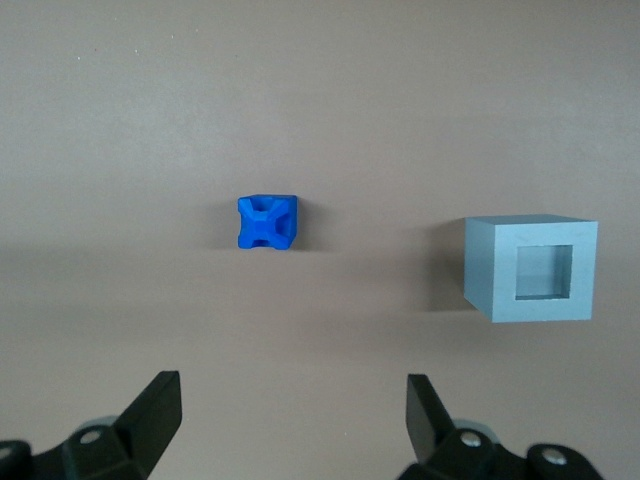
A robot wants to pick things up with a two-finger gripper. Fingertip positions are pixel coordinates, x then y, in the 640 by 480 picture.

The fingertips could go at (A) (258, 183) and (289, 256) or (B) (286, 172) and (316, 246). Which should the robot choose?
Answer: A

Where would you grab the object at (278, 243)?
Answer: [[231, 221], [303, 222]]

